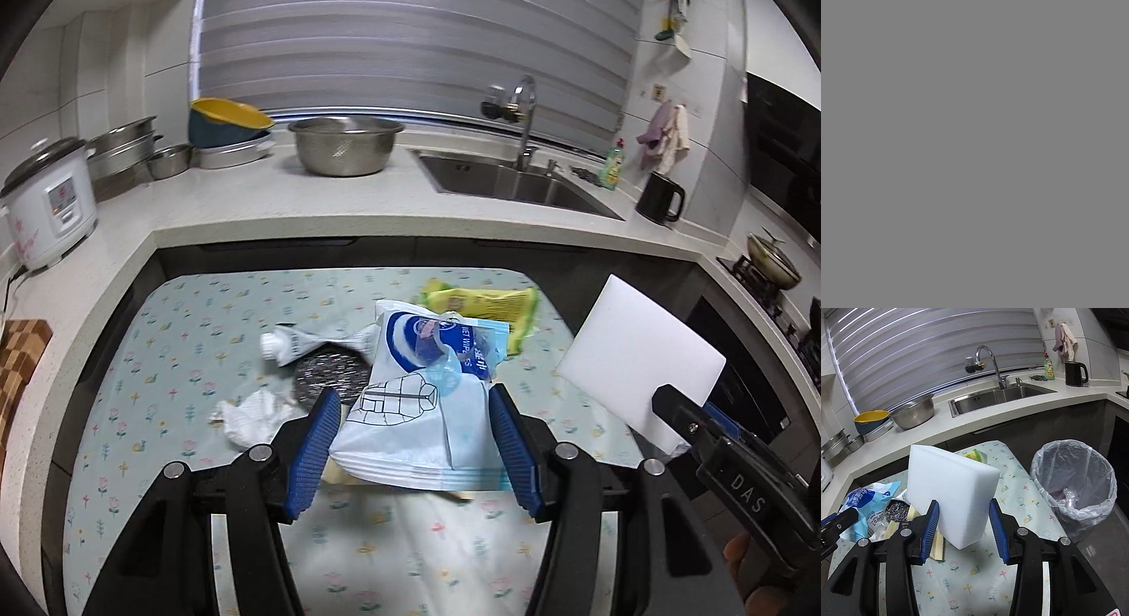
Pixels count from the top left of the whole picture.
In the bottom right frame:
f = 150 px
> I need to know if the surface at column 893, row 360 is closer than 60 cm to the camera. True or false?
false
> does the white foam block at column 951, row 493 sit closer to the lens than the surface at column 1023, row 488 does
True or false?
true
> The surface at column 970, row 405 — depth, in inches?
approximately 38.5 in
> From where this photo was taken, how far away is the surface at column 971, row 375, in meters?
approximately 0.979 m
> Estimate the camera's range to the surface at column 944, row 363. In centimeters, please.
approximately 88.5 cm
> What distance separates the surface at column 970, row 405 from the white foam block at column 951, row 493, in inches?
approximately 37.8 in
